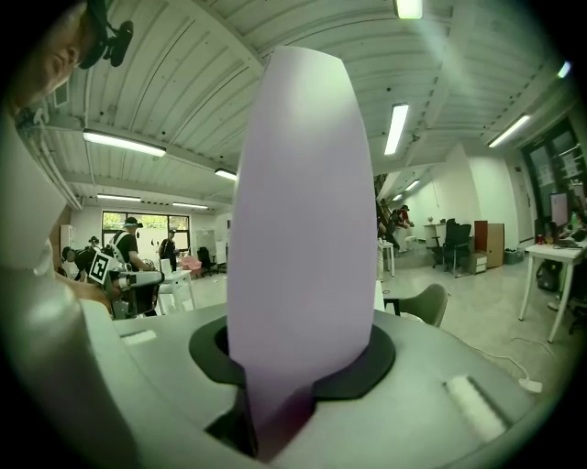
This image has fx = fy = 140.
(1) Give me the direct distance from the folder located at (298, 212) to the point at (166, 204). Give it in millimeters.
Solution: Looks like 6760 mm.
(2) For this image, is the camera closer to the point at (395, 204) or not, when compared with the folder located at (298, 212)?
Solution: Nope
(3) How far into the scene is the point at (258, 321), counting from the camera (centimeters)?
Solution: Somewhere near 4.1 cm.
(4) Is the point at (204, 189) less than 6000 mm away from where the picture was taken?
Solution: Yep
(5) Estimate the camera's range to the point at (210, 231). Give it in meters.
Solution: I'd estimate 5.722 m.
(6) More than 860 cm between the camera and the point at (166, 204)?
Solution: Nope
